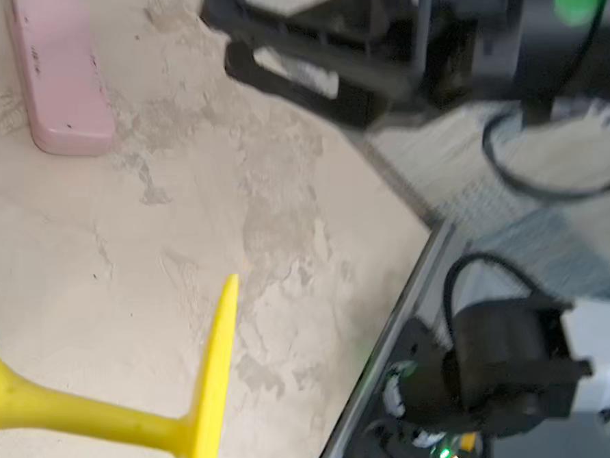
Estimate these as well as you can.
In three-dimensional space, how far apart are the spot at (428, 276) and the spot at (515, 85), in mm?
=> About 427 millimetres, straight-line.
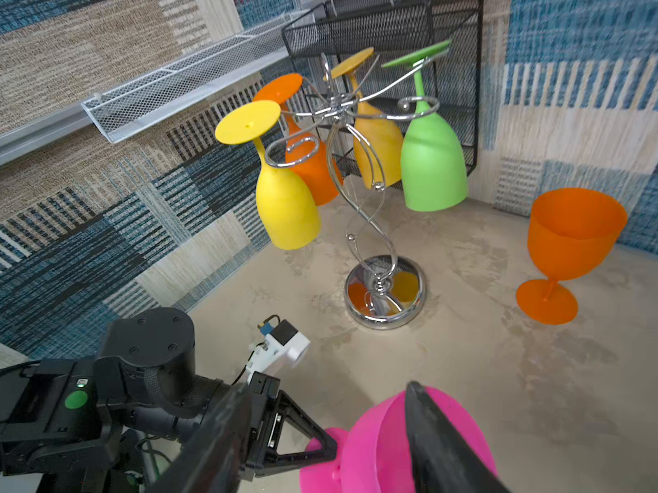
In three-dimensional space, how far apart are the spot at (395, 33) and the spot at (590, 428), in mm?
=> About 508 millimetres, straight-line.
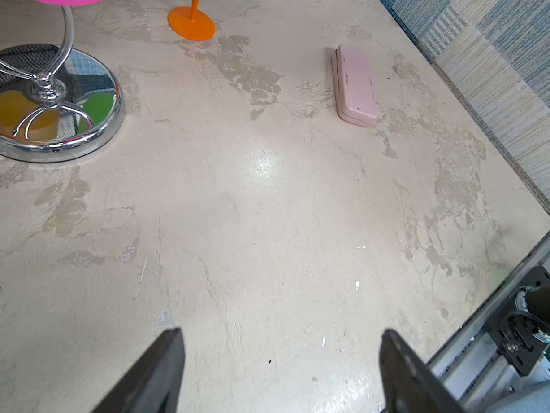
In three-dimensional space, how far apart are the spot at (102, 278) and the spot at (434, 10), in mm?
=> About 876 millimetres, straight-line.
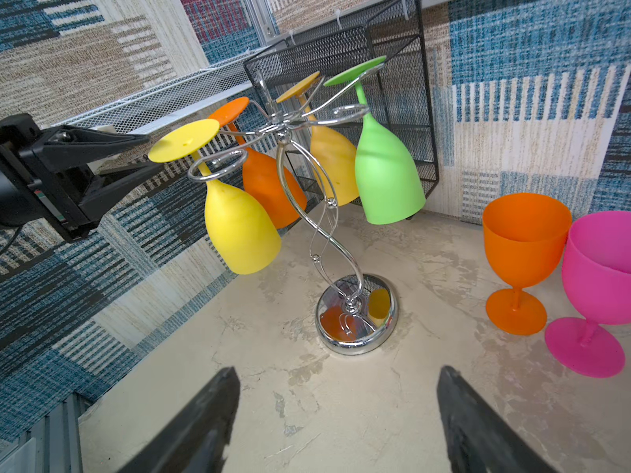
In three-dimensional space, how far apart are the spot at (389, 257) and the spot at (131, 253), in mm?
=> About 544 millimetres, straight-line.
